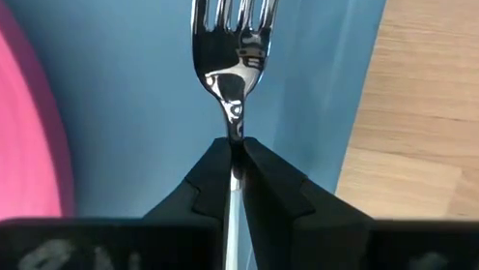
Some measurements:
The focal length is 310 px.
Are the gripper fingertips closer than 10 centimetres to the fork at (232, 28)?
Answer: yes
